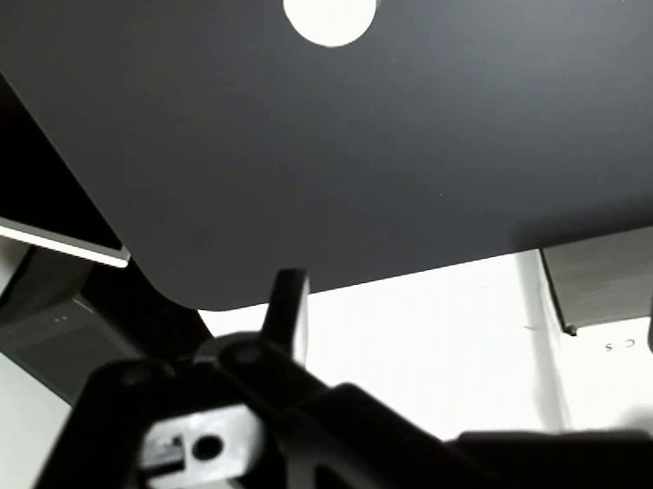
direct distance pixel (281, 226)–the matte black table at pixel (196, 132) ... 10 cm
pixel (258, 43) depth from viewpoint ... 40 cm
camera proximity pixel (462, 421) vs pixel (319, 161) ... Pixel (319, 161)
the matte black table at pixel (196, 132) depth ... 45 cm
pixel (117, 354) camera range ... 108 cm
